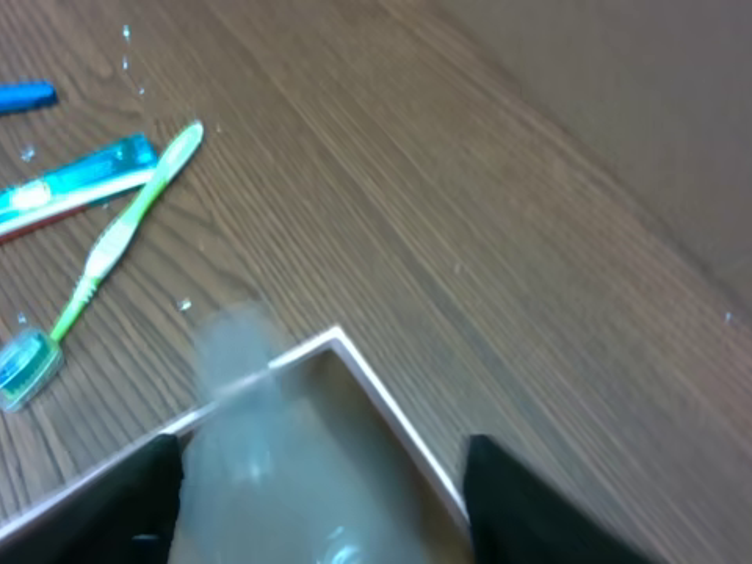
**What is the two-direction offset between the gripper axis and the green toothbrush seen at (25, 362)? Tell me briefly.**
You'd move 0.133 m left and 0.059 m down.

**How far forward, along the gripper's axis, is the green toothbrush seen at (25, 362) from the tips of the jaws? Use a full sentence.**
Measured along the approach axis, the fingertips are short of the green toothbrush seen at (25, 362) by 0.121 m.

